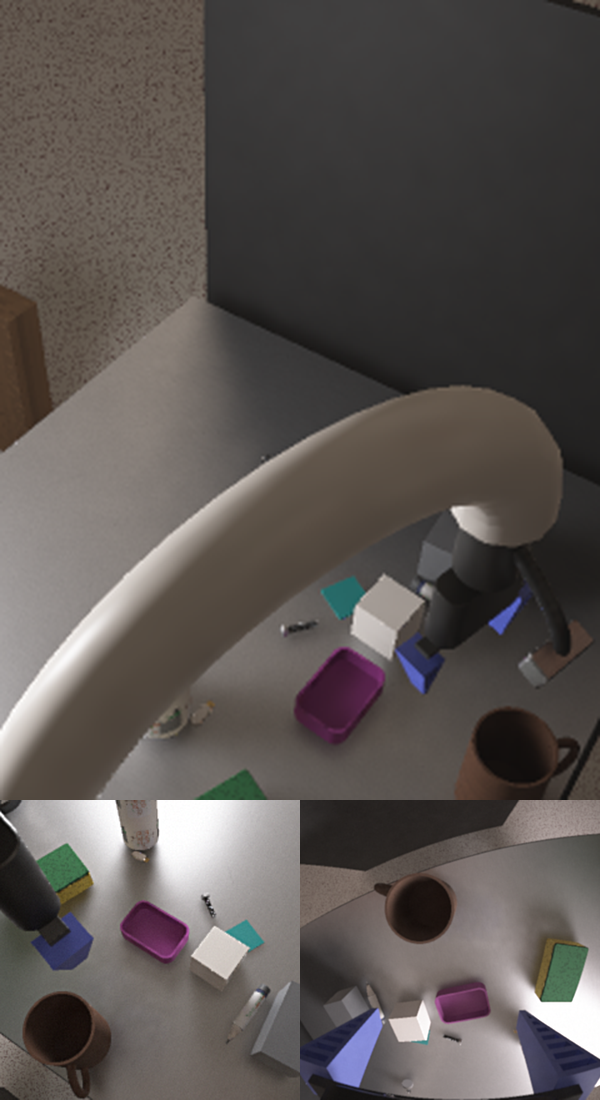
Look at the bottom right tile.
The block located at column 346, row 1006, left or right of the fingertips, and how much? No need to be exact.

20 centimeters to the left

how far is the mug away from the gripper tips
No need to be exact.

about 23 centimeters

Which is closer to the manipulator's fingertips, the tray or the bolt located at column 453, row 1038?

the tray

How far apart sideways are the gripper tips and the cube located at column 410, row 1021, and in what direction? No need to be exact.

8 centimeters to the left

